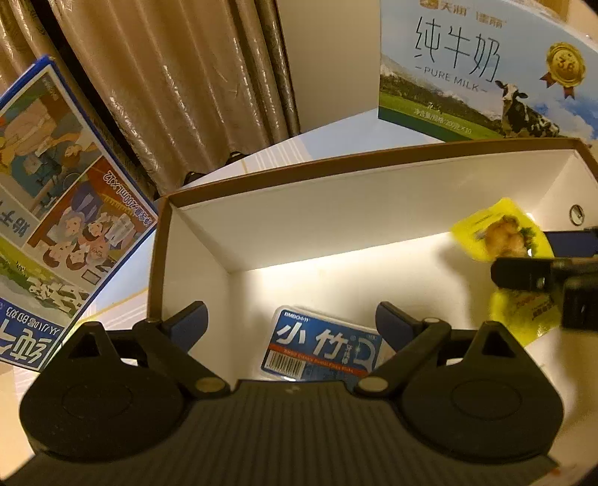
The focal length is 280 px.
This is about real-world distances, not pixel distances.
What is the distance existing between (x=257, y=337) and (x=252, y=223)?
0.10 metres

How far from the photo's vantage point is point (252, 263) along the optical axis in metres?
0.24

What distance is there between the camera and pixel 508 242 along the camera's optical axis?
13.8 centimetres

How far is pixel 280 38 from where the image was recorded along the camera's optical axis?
2.911 ft

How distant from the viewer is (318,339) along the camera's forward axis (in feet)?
0.59

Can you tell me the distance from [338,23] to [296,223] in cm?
62.7

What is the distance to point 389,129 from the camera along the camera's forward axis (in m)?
0.32

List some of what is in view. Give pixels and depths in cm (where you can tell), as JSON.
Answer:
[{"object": "open cardboard box", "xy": [336, 209], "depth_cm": 18.5}, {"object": "blue illustrated milk carton", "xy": [49, 209]}, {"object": "blue dental floss pick case", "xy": [323, 350], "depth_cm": 17.7}, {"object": "brown curtain", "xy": [179, 82], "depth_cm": 93.2}]

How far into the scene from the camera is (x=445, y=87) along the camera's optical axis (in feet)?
0.78

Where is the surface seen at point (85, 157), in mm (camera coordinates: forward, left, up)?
(181, 176, 68)

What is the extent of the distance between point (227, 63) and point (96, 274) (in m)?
1.00

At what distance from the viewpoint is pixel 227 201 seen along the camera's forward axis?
0.16m

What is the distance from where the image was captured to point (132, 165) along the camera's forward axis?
44.24 inches

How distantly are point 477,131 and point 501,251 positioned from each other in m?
0.20

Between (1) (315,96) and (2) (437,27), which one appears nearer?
(2) (437,27)

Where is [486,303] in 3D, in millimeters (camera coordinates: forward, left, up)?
(197, -171, -58)

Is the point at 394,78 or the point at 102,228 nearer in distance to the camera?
the point at 102,228

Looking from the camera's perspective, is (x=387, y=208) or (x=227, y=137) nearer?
(x=387, y=208)
